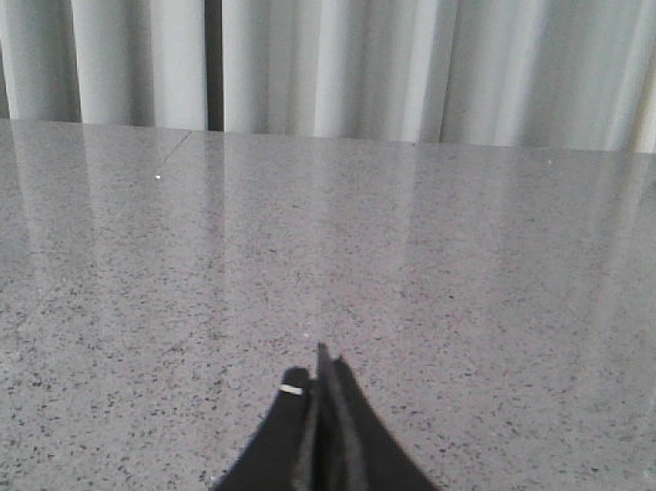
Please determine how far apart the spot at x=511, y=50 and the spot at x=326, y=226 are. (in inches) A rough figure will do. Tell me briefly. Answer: roughly 15 in
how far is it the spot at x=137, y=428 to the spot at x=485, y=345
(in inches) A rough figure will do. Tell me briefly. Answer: roughly 7 in
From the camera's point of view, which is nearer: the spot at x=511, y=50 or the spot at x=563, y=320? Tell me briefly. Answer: The spot at x=563, y=320, by the look of it.
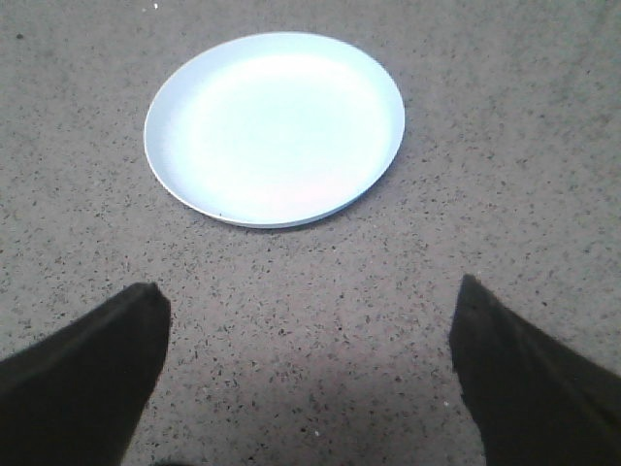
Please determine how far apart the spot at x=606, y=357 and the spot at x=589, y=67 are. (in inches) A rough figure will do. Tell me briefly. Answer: roughly 9 in
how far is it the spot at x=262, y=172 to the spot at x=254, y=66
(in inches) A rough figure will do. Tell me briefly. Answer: roughly 4 in
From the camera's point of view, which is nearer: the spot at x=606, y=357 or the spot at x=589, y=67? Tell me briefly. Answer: The spot at x=606, y=357, by the look of it.
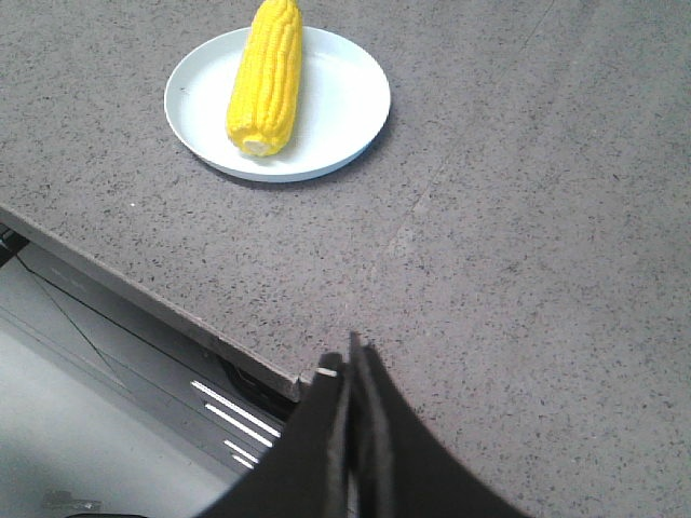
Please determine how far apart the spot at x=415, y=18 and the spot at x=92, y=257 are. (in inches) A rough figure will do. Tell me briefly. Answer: roughly 15 in
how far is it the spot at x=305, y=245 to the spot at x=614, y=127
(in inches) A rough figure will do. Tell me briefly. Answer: roughly 11 in
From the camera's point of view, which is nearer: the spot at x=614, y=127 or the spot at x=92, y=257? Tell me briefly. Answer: The spot at x=92, y=257, by the look of it.
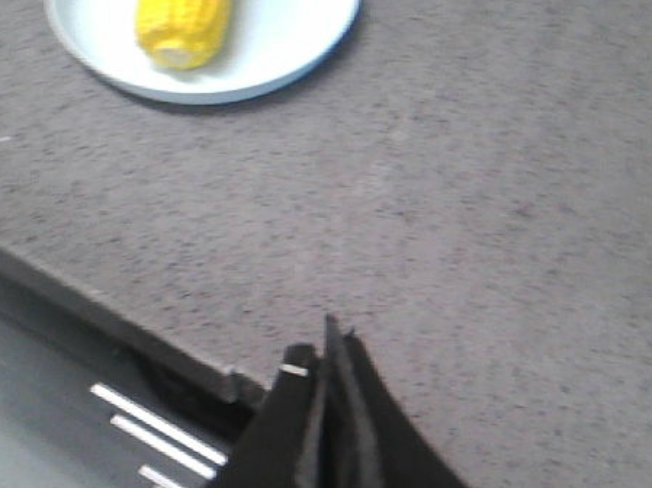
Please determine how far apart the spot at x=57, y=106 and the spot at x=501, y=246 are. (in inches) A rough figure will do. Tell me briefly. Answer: roughly 10 in
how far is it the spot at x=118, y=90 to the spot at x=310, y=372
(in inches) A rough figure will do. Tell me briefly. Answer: roughly 13 in
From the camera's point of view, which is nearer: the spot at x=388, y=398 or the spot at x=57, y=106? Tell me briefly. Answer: The spot at x=388, y=398, by the look of it.
